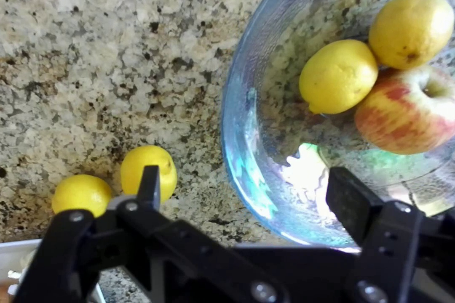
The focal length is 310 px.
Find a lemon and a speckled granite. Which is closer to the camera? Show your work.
Lemon: pixel (339, 73), depth ≈ 26.1 cm
Speckled granite: pixel (62, 81), depth ≈ 31.5 cm
Comparison: 26.1 < 31.5
Closer: lemon
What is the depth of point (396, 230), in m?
0.096
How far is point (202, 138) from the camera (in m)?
0.350
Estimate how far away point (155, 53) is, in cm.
30.5
